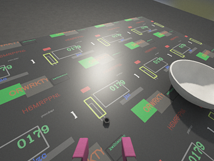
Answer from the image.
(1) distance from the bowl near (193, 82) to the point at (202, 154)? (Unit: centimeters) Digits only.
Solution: 17.4
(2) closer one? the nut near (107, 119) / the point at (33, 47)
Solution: nut near (107, 119)
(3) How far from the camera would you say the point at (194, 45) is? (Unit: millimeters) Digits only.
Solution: 484
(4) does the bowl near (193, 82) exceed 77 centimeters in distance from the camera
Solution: Nope
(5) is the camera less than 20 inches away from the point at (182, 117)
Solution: Yep
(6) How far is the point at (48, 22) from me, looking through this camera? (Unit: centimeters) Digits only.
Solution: 201.9
